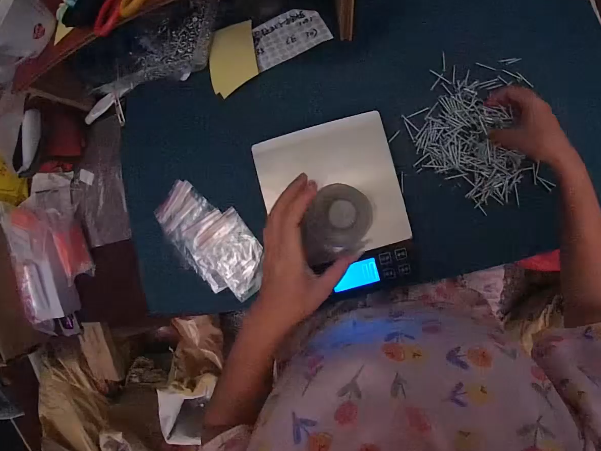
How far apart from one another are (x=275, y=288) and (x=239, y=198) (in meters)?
0.151

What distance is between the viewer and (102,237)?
18.39 inches

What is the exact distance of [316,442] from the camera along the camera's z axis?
193mm

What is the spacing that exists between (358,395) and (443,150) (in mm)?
306

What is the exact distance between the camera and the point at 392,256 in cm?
37.3

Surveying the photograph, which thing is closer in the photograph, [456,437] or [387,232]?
[456,437]

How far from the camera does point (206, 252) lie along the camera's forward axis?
423 millimetres

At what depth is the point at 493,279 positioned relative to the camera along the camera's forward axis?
0.424 meters

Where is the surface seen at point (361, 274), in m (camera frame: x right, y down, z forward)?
(0.074, 0.061, 0.380)

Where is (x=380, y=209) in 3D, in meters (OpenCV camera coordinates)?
(0.089, -0.018, 0.344)

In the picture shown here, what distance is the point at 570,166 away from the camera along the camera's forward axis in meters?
0.239

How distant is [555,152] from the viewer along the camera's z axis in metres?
0.251

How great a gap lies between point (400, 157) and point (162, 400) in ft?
2.216

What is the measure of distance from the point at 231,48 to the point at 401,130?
0.267 m

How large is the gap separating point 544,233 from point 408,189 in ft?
0.729

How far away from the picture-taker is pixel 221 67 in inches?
15.46

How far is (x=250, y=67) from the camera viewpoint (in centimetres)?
38.1

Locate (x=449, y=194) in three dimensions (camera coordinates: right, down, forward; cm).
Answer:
(19.1, -4.0, 36.9)

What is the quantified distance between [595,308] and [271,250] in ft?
1.237
